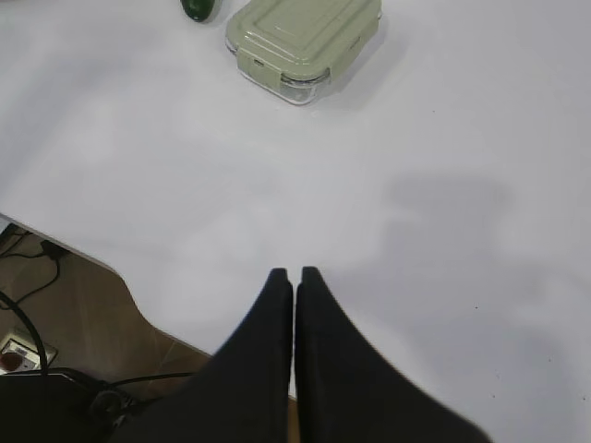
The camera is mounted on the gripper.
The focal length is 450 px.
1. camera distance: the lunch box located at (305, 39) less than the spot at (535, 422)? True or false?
False.
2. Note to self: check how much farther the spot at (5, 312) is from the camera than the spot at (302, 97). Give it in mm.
651
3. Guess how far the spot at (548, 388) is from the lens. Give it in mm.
315
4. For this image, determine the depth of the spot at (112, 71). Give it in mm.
428
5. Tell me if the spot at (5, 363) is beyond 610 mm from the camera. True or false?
True.
